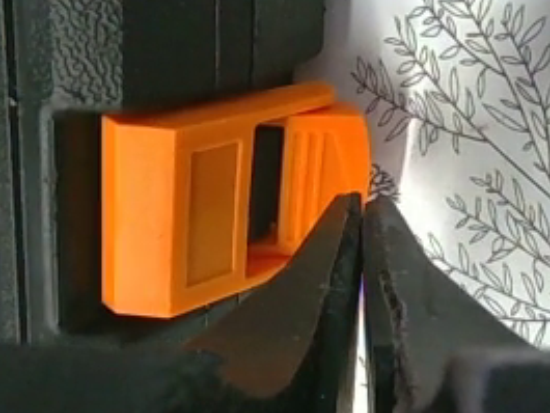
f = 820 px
From the point at (337, 169), how far is the point at (254, 218)? (in centimeters) Just the number. 1.8
So how far away from us is the point at (337, 169) in this picture? (in centimeters) Just the number. 15.5
what is distance of the point at (245, 121) to the camera
(in centimeters) Just the number. 14.4
Under 6.4 cm from the camera, the point at (266, 57)? no
